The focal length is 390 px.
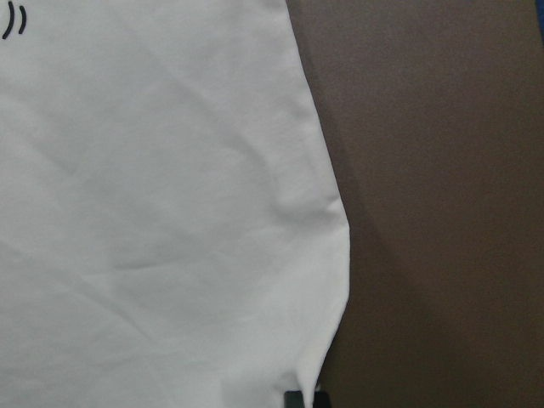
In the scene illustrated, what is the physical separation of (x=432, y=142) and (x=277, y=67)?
0.091m

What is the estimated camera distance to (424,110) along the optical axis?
0.205m

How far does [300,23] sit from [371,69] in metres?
0.046

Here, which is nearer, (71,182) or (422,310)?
(422,310)

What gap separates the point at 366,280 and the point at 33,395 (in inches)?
7.84

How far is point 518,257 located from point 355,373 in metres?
0.102

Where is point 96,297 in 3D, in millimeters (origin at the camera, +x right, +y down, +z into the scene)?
(-99, 53, 221)

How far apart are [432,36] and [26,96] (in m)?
0.229

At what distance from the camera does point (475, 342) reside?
200mm

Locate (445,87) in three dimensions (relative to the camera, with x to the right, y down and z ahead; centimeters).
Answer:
(9.0, -6.0, 20.4)

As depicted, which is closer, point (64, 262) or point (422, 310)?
point (422, 310)

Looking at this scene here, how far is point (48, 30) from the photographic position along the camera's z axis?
22.7 centimetres

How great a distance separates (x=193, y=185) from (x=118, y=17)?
0.106 metres

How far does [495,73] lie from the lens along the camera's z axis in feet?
0.663

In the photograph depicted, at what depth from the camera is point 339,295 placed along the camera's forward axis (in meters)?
0.202

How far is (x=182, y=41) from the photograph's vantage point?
0.219 metres

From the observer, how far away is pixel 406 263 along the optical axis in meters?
0.204

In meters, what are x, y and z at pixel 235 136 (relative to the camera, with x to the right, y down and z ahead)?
(-0.020, -0.036, 0.214)

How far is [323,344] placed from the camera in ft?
0.646

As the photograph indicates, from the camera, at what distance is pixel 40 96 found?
0.227 meters
